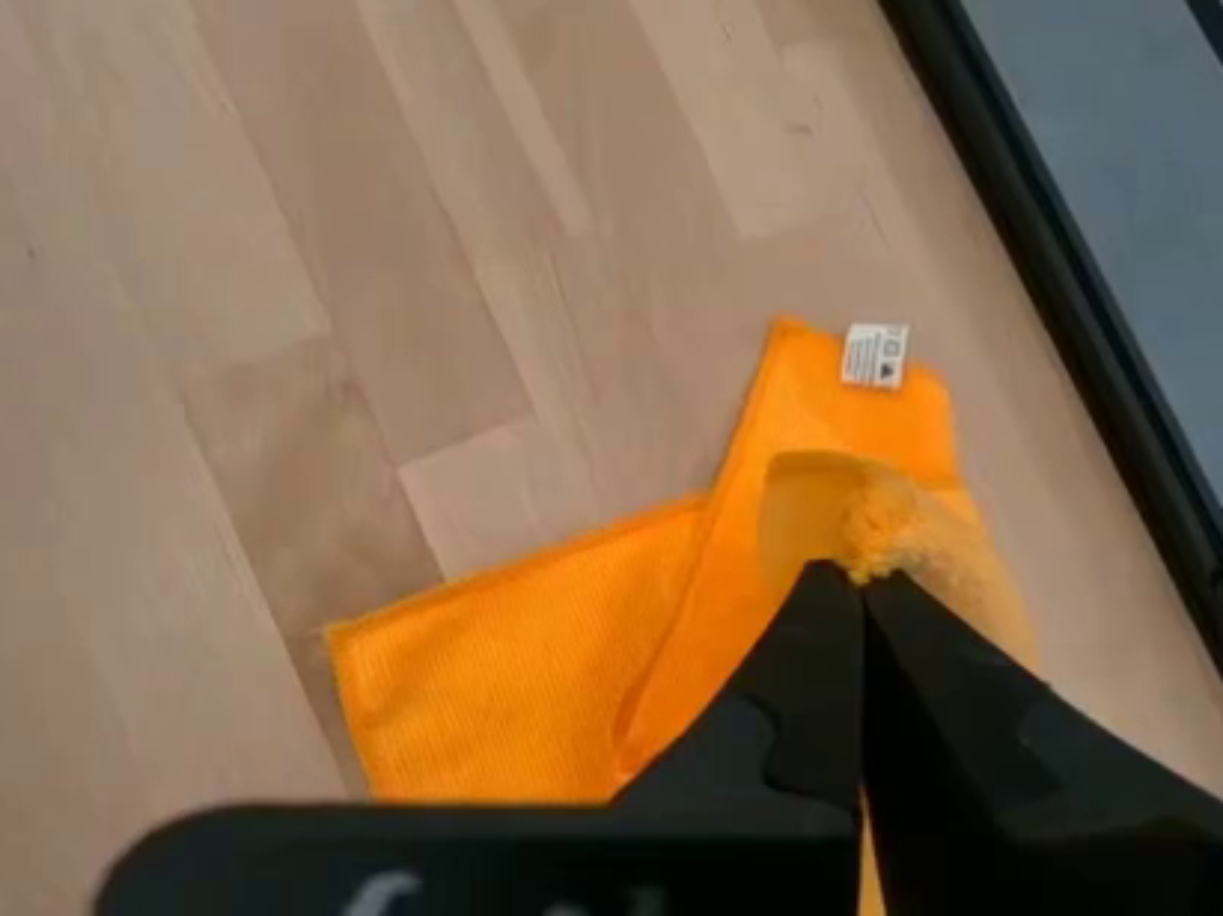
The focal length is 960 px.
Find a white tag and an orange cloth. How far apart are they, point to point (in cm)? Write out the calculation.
White tag: at (879, 340), depth ≈ 33.2 cm
Orange cloth: at (540, 670), depth ≈ 28.2 cm
Difference in the image plane ≈ 14.8 cm
Depth difference = 33.2 - 28.2 = 5.0 cm
Distance = √(difference in the image plane² + depth difference²) = √(14.8² + 5.0²) = 15.6 cm
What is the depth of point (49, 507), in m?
0.26
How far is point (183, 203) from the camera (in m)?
0.29
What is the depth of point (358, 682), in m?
0.27
